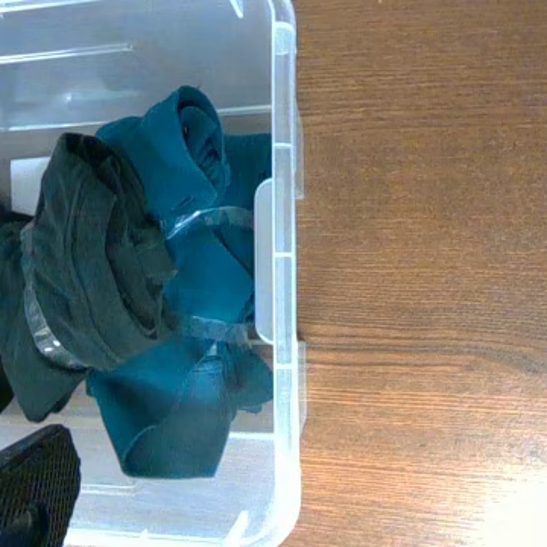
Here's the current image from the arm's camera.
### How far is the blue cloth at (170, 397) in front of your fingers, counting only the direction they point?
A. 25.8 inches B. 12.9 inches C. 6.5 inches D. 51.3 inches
C

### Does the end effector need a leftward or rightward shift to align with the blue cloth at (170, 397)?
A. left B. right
A

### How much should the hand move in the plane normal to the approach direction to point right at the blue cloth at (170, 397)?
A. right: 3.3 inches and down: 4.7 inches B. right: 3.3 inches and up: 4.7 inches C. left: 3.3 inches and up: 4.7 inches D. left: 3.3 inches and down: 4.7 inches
D

